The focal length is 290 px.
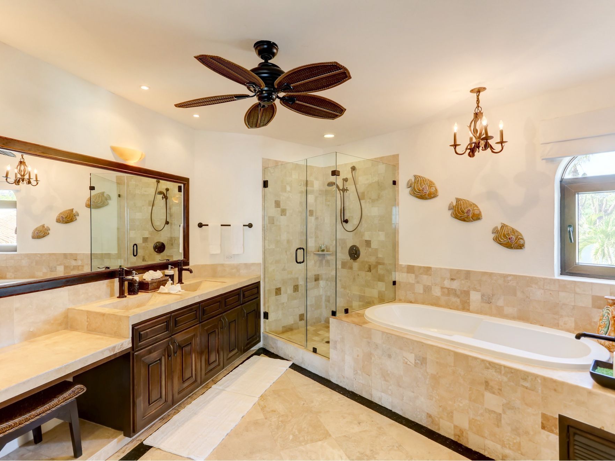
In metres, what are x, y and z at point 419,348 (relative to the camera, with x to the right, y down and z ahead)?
(0.86, 0.91, 2.28)

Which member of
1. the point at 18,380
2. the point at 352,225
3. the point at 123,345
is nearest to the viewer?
the point at 18,380

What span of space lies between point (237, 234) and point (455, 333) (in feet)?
8.46

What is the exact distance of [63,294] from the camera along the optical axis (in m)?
2.08

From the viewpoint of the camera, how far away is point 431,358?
2221mm

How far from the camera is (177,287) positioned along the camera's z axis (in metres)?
2.68

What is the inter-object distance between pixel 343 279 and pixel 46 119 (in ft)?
9.51

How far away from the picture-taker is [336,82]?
1575 millimetres

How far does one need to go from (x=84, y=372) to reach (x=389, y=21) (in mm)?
3049

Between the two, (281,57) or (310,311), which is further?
(310,311)

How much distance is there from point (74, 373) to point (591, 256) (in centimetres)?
379

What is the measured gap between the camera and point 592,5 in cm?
152

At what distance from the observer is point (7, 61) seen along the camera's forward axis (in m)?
1.79

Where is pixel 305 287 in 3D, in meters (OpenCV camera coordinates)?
(-0.03, 0.71, 3.62)

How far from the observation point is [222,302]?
2.92 meters

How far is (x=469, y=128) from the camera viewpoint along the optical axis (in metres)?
2.51

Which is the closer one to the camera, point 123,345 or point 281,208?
point 123,345

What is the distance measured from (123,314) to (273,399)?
1457 mm

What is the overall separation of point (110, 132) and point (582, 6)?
10.6ft

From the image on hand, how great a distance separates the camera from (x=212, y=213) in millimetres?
3473

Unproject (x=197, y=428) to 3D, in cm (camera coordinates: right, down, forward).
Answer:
(-83, 149, 219)

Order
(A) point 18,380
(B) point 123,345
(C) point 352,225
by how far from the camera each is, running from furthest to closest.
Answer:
(C) point 352,225 → (B) point 123,345 → (A) point 18,380
